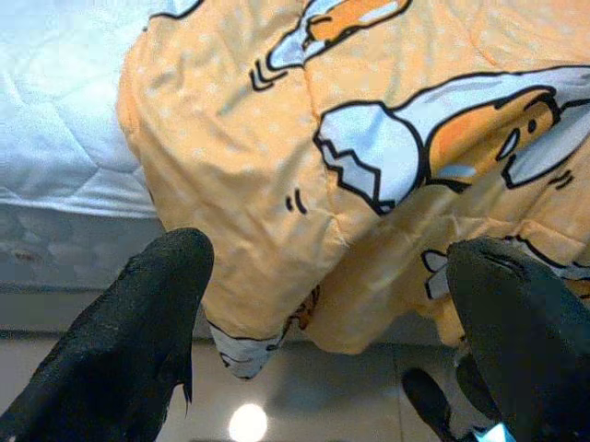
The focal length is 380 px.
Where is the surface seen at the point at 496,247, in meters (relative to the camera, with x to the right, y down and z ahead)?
(0.045, 0.006, 0.086)

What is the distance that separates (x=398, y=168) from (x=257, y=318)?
218 mm

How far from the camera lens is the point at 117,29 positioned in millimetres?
456

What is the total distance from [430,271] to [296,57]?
286 mm

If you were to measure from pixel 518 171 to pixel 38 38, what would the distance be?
573mm

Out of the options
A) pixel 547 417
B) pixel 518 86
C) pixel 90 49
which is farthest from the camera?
pixel 90 49

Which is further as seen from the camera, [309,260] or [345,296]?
[345,296]

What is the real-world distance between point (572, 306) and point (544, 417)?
20 millimetres

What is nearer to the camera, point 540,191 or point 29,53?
point 540,191

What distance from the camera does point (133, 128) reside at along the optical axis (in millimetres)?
358

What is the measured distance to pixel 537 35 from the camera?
13.95 inches

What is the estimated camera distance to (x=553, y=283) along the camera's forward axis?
71 millimetres

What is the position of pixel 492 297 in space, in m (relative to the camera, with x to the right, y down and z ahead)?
(0.041, 0.016, 0.080)

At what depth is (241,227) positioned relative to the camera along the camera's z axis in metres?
0.36

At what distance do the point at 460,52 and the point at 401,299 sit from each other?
0.30 meters

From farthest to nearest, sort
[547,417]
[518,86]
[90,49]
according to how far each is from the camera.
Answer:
1. [90,49]
2. [518,86]
3. [547,417]

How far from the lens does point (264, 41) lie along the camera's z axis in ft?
1.28

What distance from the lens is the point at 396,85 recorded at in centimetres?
35.2

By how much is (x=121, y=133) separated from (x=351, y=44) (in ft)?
0.85

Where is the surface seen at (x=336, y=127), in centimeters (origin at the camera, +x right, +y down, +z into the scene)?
(3.3, -8.8, 34.7)

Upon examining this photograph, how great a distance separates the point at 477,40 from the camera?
0.35m

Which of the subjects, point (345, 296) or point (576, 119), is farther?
point (345, 296)

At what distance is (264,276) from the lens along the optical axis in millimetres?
377
